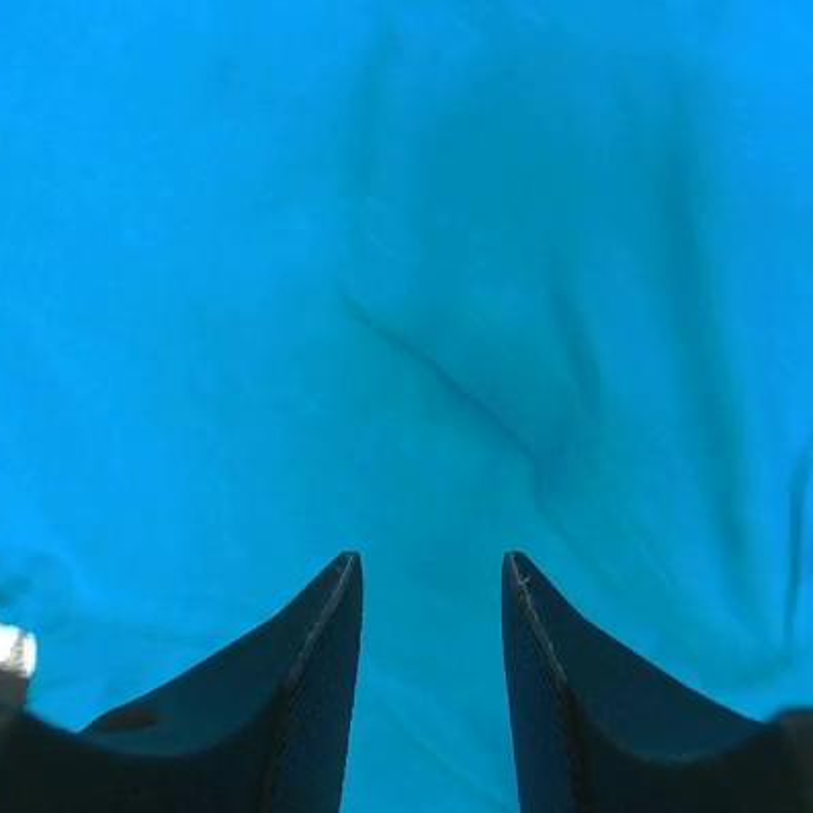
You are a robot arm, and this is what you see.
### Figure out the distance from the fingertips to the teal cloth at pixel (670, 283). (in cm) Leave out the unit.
8.6

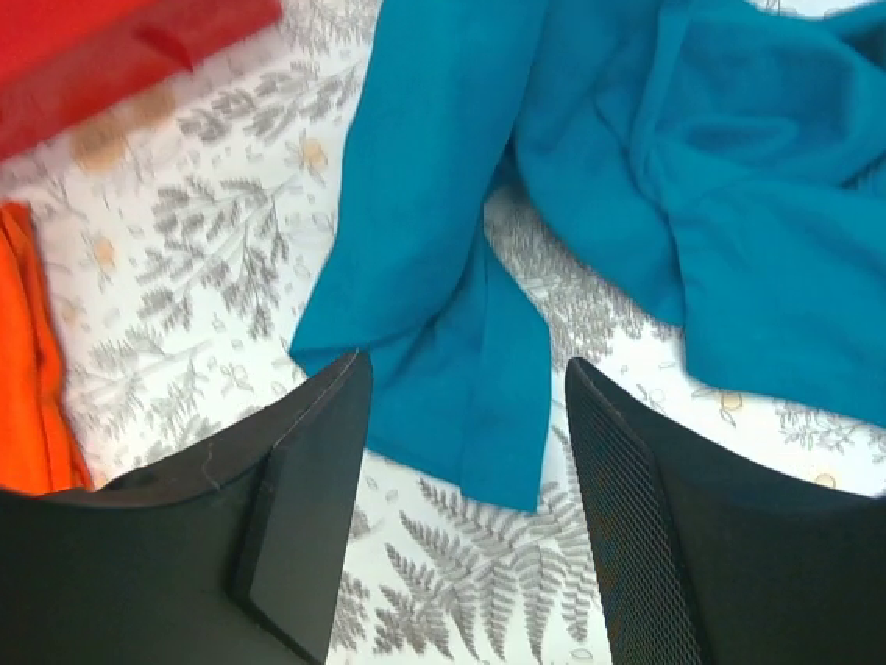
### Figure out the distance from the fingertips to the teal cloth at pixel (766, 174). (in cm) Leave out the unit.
17.2

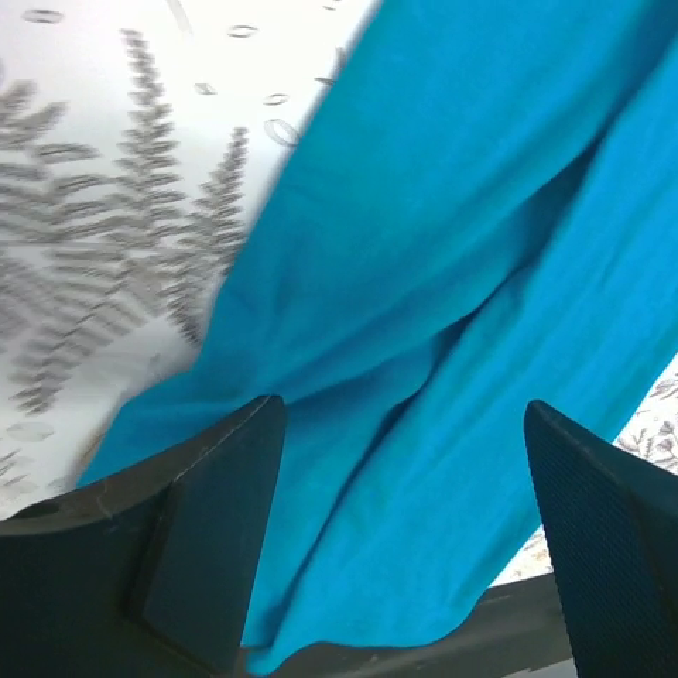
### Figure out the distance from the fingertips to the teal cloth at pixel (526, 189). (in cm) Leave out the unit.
7.7

